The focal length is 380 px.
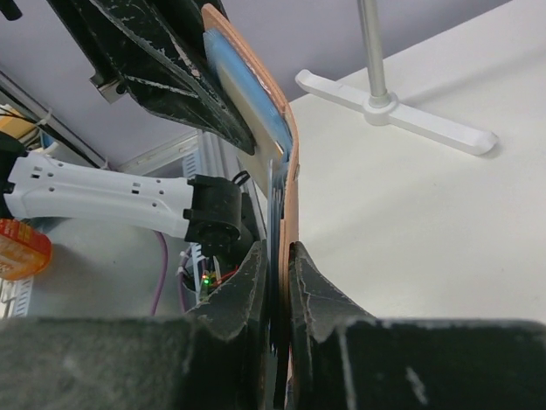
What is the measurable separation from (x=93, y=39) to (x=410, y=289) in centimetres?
42.1

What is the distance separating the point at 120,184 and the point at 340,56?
0.483 metres

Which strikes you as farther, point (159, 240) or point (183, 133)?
point (183, 133)

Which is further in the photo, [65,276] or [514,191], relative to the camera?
[65,276]

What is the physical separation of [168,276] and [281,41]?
17.66 inches

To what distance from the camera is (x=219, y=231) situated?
0.468m

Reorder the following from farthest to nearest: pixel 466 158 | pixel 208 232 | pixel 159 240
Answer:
pixel 159 240, pixel 466 158, pixel 208 232

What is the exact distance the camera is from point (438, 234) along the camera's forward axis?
1.592 feet

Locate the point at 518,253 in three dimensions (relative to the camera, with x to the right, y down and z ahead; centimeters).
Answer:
(29.2, 5.7, 43.8)

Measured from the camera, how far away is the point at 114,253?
68.5cm

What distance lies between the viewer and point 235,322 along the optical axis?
74 mm

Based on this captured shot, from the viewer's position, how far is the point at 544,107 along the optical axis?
520 mm

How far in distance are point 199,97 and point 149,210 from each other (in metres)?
0.288

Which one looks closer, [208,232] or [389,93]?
[208,232]

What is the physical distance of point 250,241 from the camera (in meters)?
0.549

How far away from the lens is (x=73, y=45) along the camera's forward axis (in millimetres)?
599

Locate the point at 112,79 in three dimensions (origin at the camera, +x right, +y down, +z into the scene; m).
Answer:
(-0.087, -0.068, 0.206)

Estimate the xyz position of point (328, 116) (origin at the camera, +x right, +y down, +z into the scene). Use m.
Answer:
(0.099, -0.155, 0.663)

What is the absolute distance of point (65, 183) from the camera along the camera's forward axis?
1.384ft

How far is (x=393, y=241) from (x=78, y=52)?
1.862 feet

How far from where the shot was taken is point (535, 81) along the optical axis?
548mm

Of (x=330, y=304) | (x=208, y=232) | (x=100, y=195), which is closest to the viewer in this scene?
(x=330, y=304)

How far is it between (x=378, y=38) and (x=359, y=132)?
155 mm
